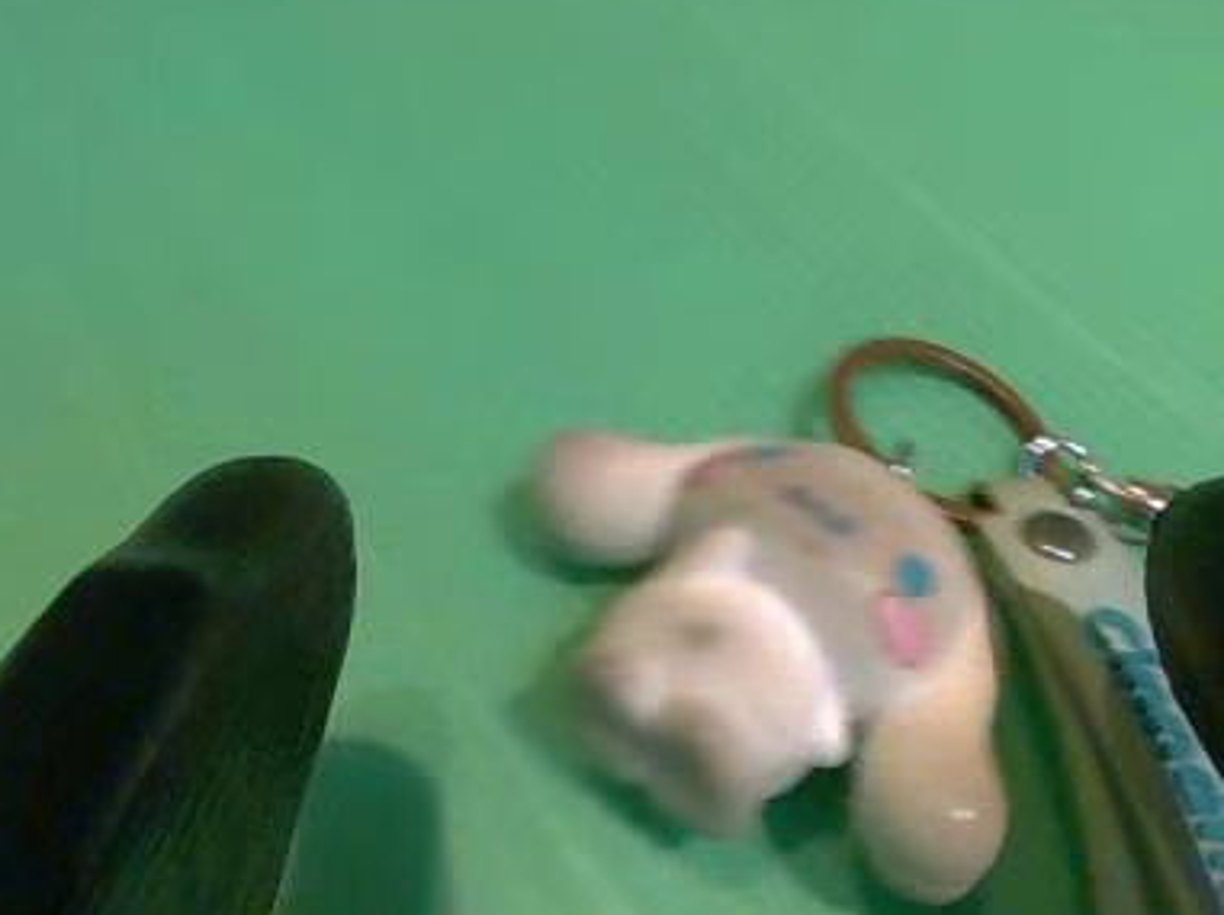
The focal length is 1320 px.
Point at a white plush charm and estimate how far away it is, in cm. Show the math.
Pixel: (804, 627)
Edges: (576, 667), (997, 667)
Size in the image = 997 - 576 = 421 px
Actual size ≈ 4.1 cm
Depth = focal length · actual size / size in the image = 1320 · 4.1 / 421 = 12.9 cm
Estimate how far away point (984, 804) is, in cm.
12.0
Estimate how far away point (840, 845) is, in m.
0.126
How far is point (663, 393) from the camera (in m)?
0.157
